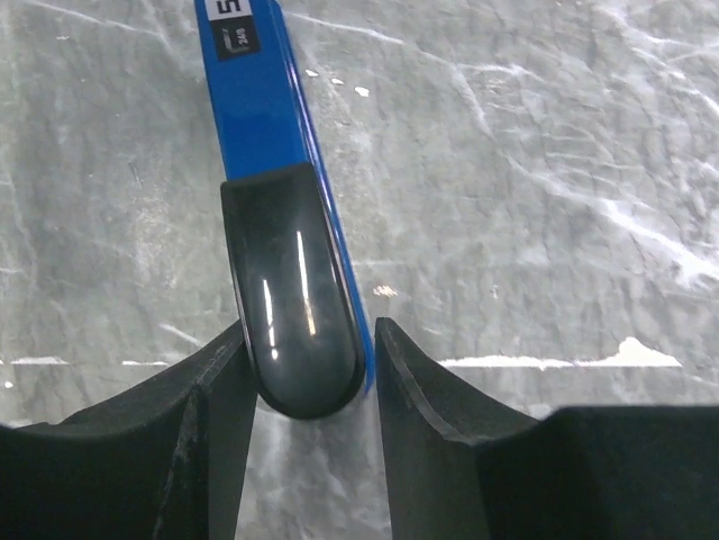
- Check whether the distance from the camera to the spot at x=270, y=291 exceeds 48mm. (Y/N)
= Y
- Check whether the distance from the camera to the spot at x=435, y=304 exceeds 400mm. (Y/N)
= N
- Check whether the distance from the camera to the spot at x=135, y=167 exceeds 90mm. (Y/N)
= Y
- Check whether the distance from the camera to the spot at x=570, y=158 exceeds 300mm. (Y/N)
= N
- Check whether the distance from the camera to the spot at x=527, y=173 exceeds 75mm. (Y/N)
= Y
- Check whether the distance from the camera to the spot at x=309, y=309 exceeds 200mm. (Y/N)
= N
